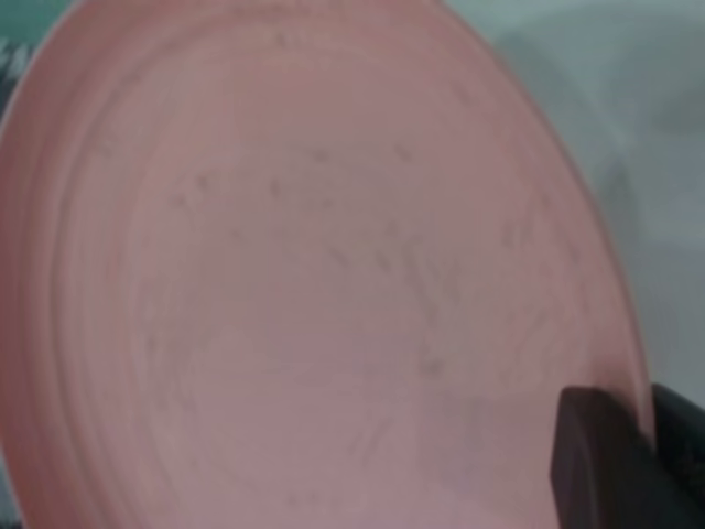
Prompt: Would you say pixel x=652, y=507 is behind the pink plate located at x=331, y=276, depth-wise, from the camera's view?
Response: No.

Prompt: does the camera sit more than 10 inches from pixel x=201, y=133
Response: No.

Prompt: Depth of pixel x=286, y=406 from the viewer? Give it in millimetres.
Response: 184 millimetres.

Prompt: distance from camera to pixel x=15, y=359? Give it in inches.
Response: 8.8 inches.

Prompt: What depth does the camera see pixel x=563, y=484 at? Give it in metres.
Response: 0.114 metres.

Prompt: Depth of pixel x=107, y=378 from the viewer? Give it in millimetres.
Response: 224 millimetres.

